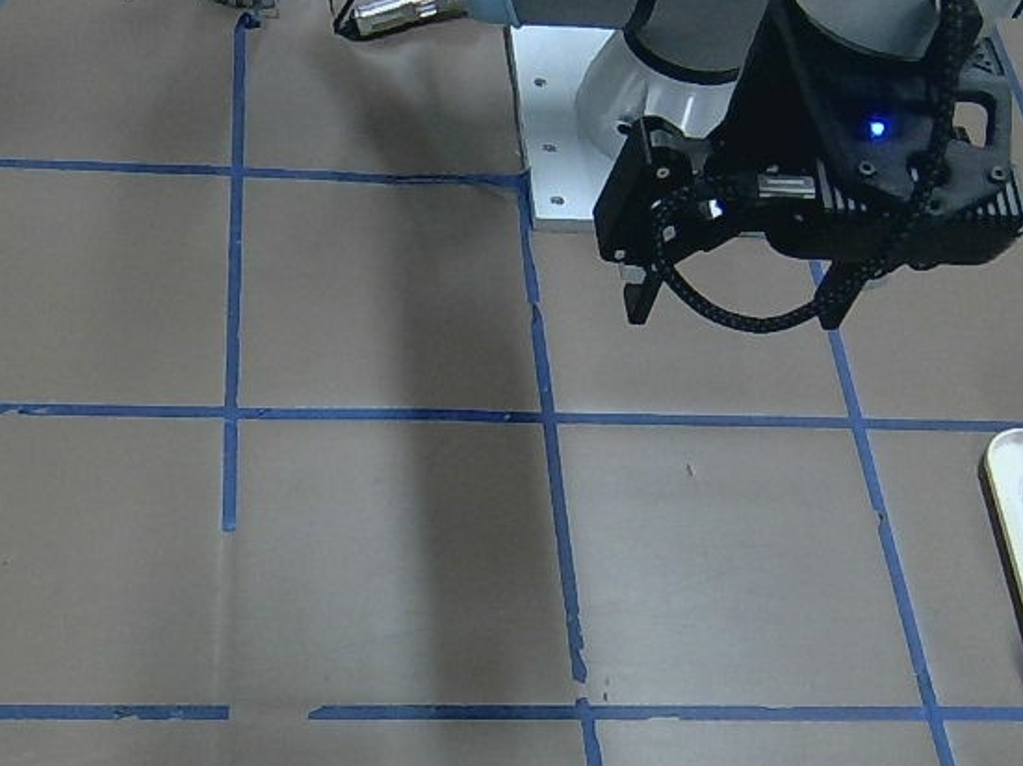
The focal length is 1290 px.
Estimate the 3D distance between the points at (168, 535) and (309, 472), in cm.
11.4
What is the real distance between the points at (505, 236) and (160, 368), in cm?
30.8
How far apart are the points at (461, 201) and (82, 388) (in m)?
0.359
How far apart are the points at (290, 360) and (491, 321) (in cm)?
16.5
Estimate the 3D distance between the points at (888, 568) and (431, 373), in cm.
36.3
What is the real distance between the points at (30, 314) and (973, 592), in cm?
72.8
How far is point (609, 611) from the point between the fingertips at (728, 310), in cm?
33.2
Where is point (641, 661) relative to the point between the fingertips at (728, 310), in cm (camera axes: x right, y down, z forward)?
2.4, 19.6, 27.0
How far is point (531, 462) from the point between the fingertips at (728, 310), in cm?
35.0
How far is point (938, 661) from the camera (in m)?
0.897
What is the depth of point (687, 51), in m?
1.005
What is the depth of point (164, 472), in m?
0.946
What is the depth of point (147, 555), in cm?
90.6
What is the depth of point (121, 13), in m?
1.169
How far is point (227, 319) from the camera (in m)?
1.010
